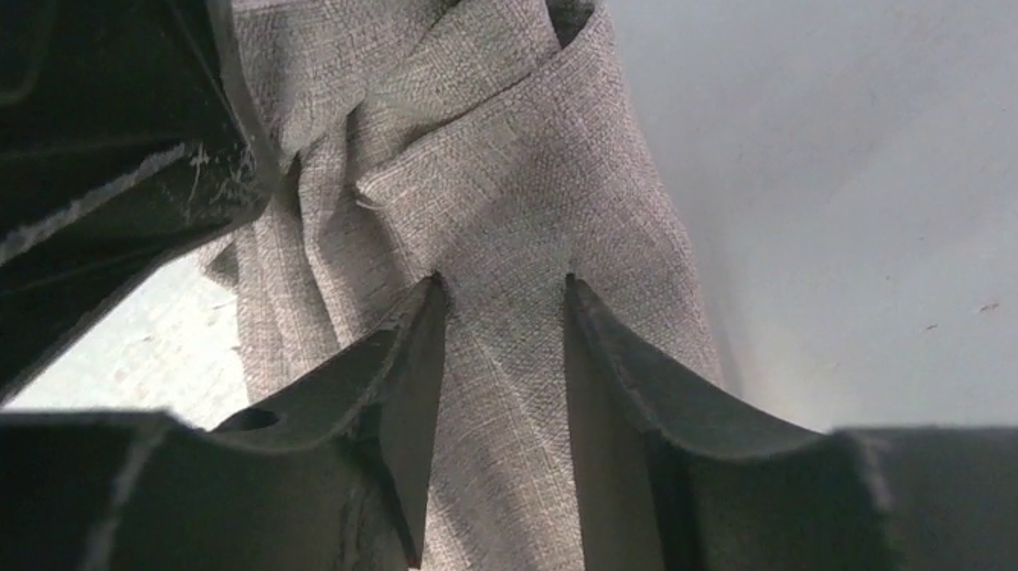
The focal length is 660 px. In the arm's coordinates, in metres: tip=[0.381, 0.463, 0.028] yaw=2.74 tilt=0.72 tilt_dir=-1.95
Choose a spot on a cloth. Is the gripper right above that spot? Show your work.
Cloth: at (468, 171)
Where the gripper would land: (501, 290)
Error right in the picture ≈ -0.006 m
Error up in the picture ≈ 0.028 m
Picture right, in the arm's axes = (cos(yaw), sin(yaw)) = (cos(2.74), sin(2.74)) = (-0.920, 0.391)
Picture up, in the arm's axes = (-sin(yaw), cos(yaw)) = (-0.391, -0.920)
Move = error right × picture right + error up × picture up = -0.006 × (-0.920, 0.391) + 0.028 × (-0.391, -0.920) = (-0.005, -0.028) m
Goal = tip + move = (0.381, 0.463) + (-0.005, -0.028) = (0.376, 0.435) m
Distance to move = √((-0.005)² + (-0.028)²) = 0.028 m
Lined up (within 0.02 m)? 0.028 ≥ 0.02, so no
